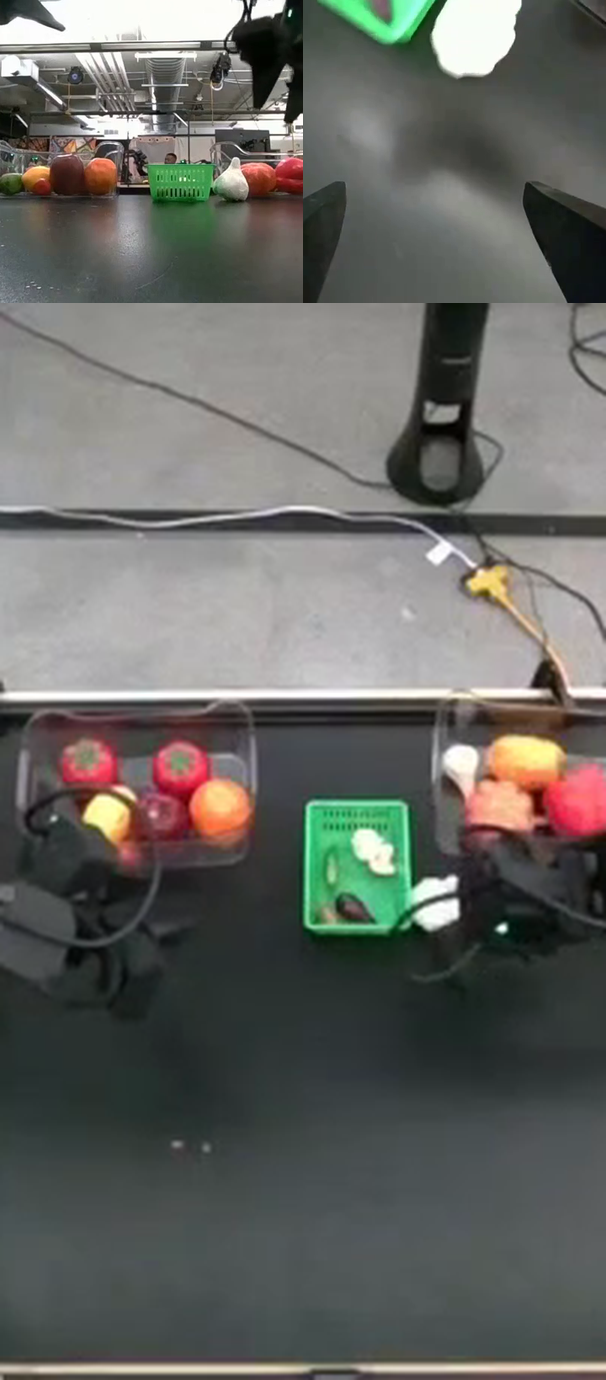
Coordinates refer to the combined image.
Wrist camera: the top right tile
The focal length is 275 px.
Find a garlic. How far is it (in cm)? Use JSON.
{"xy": [476, 38], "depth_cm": 18.6}
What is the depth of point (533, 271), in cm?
23.1
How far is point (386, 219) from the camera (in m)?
0.24
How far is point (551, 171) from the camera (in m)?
0.22
